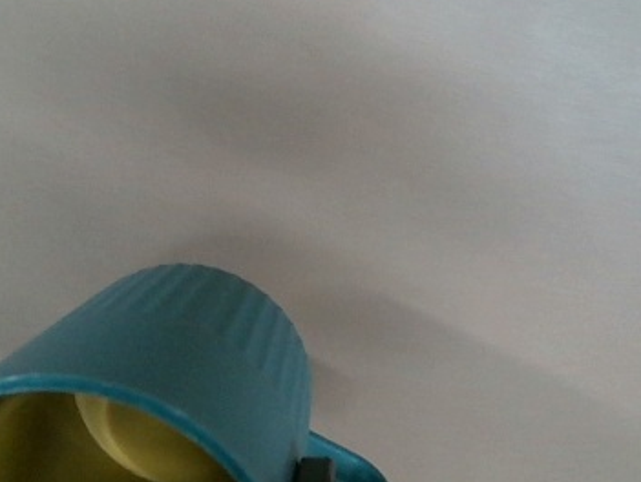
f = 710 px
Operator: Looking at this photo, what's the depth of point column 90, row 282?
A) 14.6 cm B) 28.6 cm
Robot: B)
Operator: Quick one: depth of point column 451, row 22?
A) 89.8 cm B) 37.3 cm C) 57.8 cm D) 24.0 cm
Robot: D)
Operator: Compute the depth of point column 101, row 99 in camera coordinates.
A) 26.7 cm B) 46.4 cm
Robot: A)
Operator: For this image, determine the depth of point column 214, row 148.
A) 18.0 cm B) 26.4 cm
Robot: B)
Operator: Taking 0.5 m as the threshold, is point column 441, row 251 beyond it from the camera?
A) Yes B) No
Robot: B)
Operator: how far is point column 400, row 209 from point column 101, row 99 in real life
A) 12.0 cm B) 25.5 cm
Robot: A)
